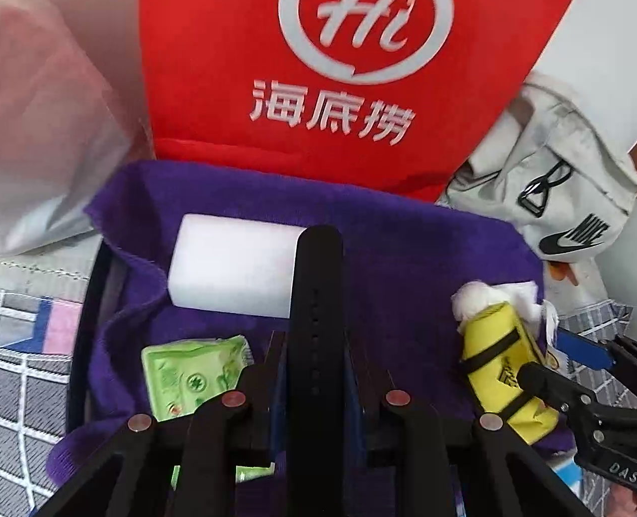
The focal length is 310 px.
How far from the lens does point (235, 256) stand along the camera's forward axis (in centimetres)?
16.3

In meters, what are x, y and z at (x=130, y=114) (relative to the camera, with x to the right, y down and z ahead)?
(-0.130, -0.101, 0.169)

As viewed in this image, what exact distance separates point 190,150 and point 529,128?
10.19 inches

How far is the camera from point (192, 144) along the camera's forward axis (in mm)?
178

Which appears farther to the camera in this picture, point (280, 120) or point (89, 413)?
point (280, 120)

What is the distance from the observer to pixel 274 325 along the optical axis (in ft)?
0.595

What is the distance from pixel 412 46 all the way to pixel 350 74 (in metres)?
0.037

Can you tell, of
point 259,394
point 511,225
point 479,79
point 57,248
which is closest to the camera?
point 259,394

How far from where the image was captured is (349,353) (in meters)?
0.102

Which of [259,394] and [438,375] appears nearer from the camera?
[259,394]

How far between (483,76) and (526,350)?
0.195 meters

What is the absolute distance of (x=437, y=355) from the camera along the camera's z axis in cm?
20.0

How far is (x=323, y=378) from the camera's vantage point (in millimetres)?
100

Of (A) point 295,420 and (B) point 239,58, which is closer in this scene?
(A) point 295,420

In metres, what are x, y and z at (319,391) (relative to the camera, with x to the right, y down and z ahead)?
(0.000, 0.045, 0.099)

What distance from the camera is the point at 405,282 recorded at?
0.223m

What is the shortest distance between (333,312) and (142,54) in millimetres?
163

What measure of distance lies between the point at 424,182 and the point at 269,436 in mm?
206

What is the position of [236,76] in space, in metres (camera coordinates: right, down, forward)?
(-0.043, -0.097, 0.139)

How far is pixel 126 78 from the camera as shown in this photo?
0.489ft

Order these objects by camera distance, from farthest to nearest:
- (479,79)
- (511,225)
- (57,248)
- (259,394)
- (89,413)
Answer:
(511,225) > (57,248) > (479,79) > (89,413) > (259,394)

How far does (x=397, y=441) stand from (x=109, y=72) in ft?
0.787

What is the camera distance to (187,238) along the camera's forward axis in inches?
6.27
